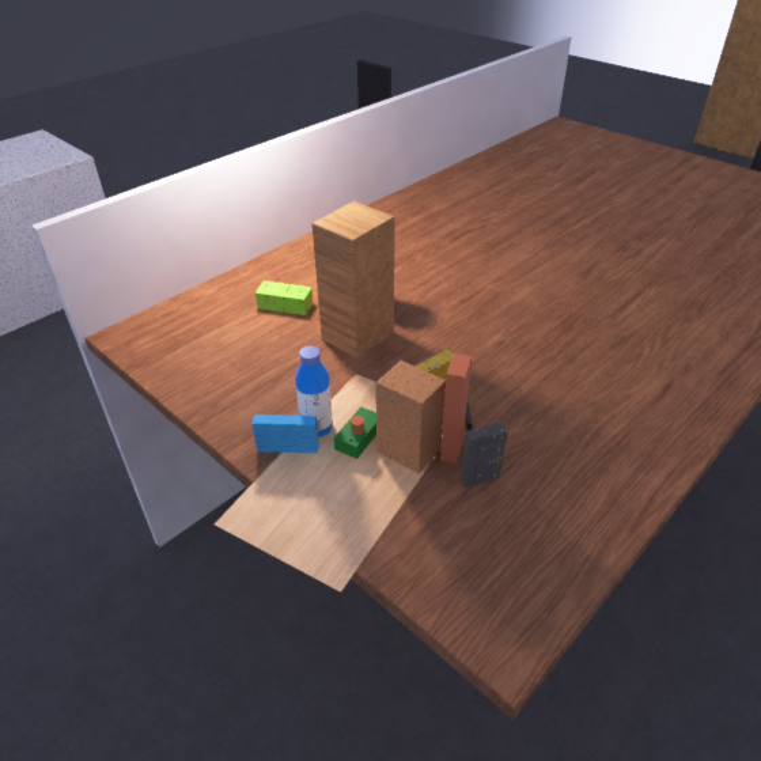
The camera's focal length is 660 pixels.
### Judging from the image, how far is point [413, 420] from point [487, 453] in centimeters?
11.6

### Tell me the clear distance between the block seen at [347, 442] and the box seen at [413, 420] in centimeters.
1.9

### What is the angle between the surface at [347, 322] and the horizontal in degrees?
90

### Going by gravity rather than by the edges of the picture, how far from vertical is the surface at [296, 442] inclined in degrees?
0

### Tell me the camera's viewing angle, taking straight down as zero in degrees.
49

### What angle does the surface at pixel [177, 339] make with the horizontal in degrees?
0

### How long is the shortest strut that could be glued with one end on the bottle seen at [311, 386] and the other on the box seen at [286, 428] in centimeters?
1.5

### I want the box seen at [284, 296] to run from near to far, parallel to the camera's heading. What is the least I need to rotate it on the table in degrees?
75

